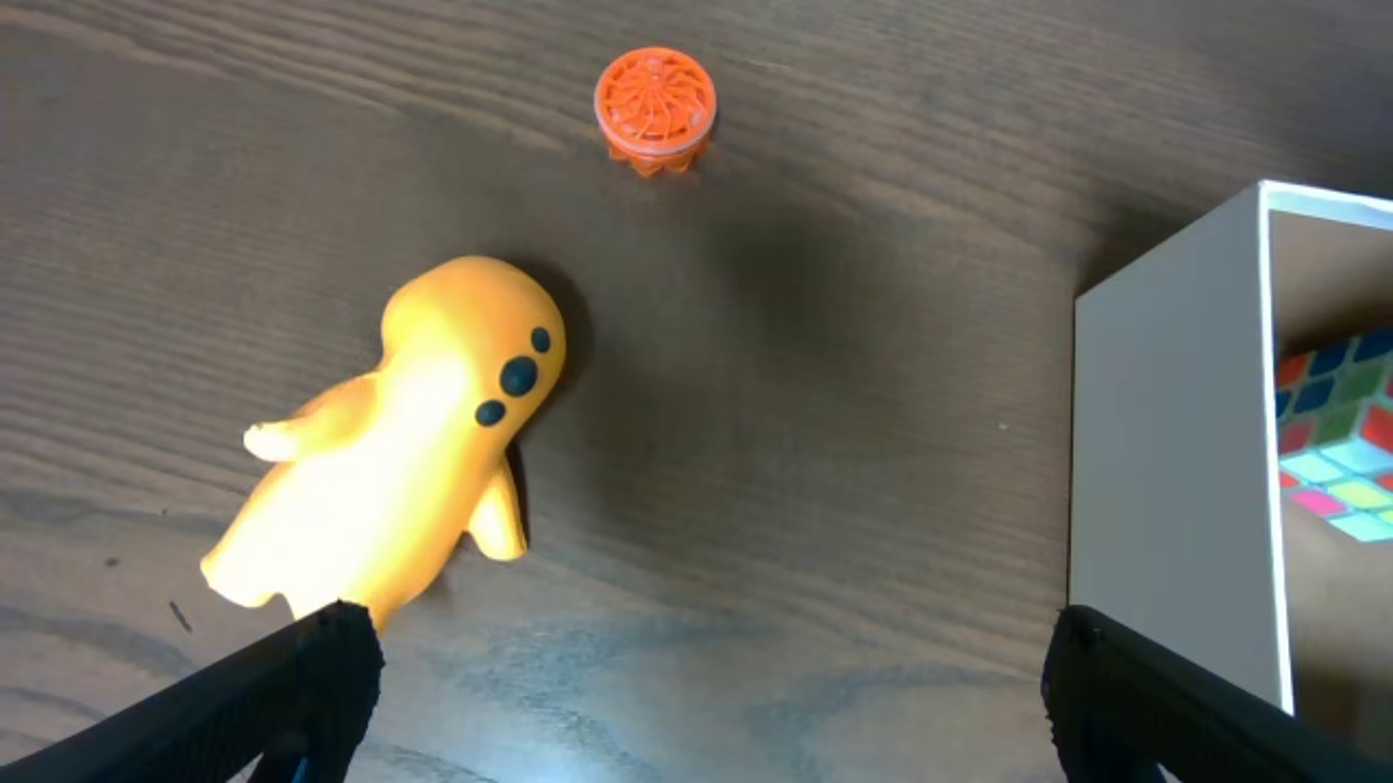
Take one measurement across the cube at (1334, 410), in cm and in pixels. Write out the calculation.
Real size: about 7.6 cm
Edge pixels: (1334, 344), (1334, 525)
Apparent size = 525 - 344 = 181 px
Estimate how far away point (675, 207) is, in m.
0.31
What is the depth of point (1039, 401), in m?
0.30
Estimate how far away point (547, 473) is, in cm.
28.0
